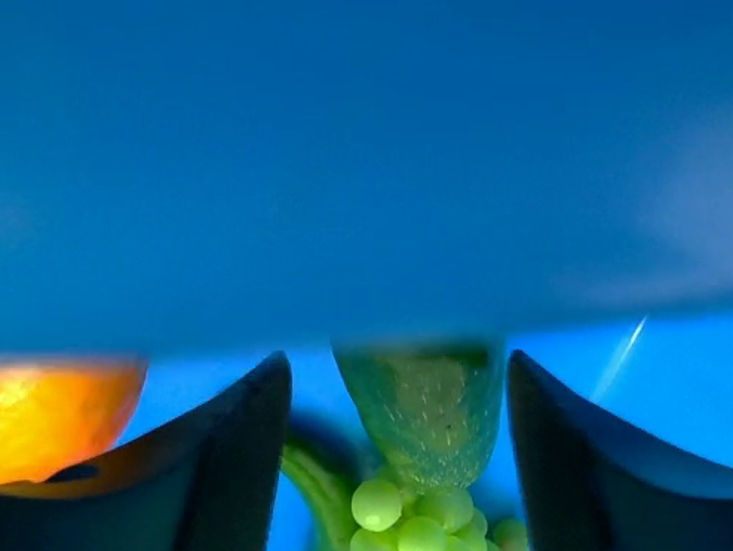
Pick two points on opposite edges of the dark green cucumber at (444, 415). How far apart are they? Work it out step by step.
Real size ≈ 3.9 cm
Edges: (362, 419), (499, 413)
Size in the image = √((499 − 362)² + (419 − 413)²) = 137 px
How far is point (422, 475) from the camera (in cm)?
17.6
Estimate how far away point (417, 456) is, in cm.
16.6
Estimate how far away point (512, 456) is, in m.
0.265
